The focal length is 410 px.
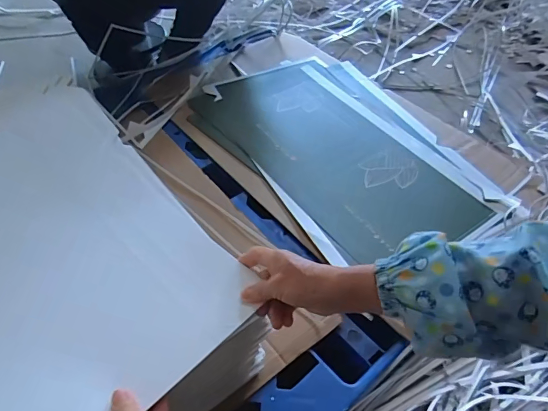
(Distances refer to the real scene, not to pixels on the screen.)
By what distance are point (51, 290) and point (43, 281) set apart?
0.017 metres

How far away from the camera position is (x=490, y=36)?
5.643 ft

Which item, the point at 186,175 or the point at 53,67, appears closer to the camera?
the point at 186,175

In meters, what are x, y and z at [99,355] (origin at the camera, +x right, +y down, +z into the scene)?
(-0.186, 0.160, 0.432)

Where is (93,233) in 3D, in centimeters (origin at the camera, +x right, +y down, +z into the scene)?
(-25.0, 3.9, 56.1)

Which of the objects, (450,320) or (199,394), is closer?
(450,320)

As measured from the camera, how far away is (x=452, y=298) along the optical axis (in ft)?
1.155

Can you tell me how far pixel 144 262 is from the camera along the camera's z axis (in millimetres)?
536

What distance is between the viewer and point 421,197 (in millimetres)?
885

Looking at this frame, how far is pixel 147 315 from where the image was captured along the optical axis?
475 mm

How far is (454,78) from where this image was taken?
1.491 metres

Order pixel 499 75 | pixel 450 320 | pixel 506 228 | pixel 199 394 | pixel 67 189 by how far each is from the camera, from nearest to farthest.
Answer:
pixel 450 320 → pixel 199 394 → pixel 67 189 → pixel 506 228 → pixel 499 75

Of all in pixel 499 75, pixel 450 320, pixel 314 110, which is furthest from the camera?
pixel 499 75

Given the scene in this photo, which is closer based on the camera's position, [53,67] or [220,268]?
[220,268]

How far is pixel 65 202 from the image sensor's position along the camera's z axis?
601 mm

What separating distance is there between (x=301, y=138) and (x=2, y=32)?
4.773ft

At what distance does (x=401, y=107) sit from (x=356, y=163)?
30.7 centimetres

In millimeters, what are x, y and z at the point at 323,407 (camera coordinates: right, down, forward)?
(76, 306, 615)

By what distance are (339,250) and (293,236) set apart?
0.099 meters

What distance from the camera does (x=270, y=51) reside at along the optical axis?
129.5 centimetres

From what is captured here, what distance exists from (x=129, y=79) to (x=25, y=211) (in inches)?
27.25

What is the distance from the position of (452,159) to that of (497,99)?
0.622 m

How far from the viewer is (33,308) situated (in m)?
0.473
